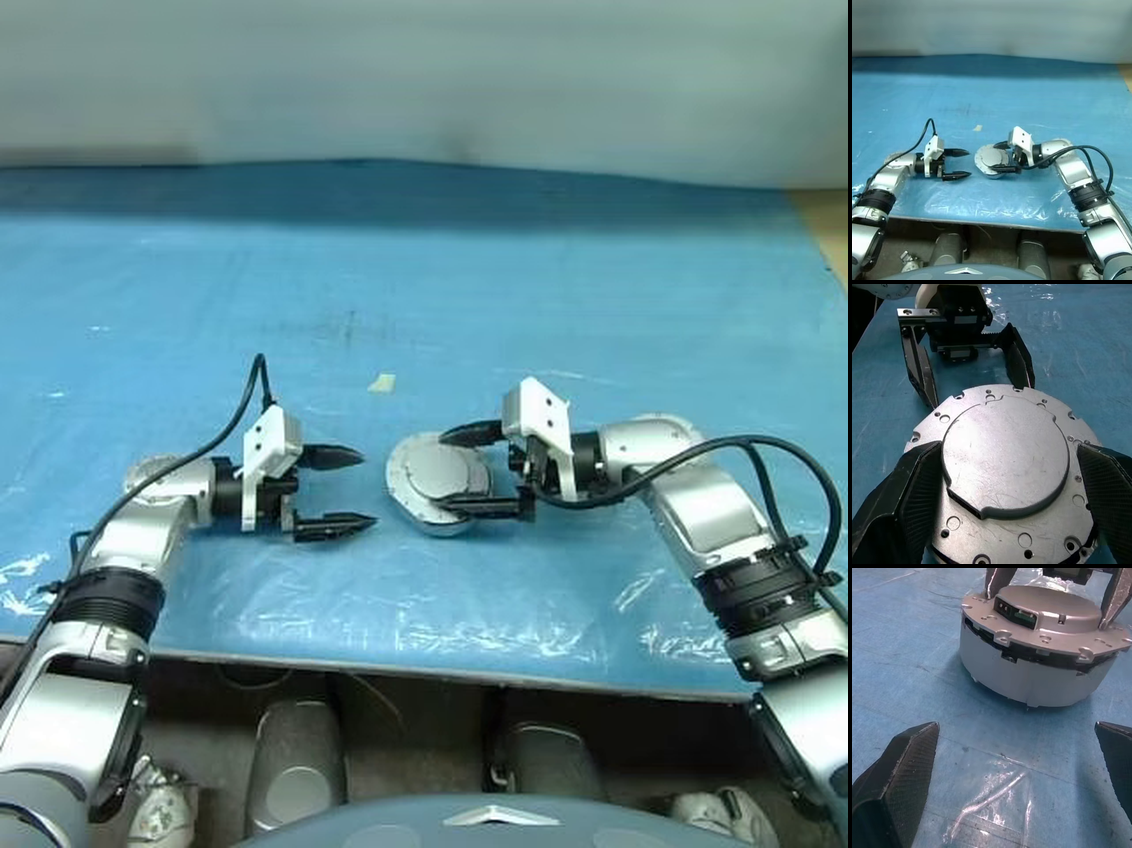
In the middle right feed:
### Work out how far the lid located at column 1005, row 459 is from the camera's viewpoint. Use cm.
9.6 centimeters.

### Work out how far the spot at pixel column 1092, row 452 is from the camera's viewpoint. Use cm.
9.1 centimeters.

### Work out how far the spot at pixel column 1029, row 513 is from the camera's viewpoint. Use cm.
8.7 centimeters.

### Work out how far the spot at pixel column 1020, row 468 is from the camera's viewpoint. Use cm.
9.4 centimeters.

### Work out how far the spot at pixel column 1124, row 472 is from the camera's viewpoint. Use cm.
7.2 centimeters.

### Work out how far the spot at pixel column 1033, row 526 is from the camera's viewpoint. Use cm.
8.5 centimeters.

